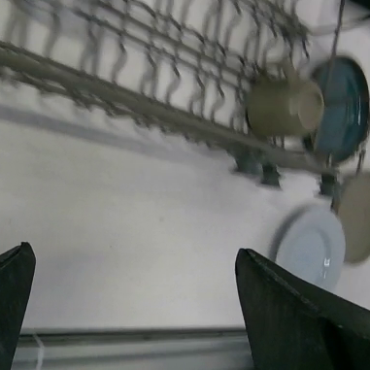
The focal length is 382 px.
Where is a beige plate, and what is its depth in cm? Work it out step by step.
Pixel: (364, 202)
Endpoints: (362, 171), (362, 261)
Size in pixels = 261 − 171 = 90 px
Actual size ≈ 14.0 cm
Distance = focal length × actual size / size in pixels = 382 × 14.0 / 90 = 59.4 cm
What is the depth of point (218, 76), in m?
0.375
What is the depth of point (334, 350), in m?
0.070
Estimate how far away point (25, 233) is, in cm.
29.8
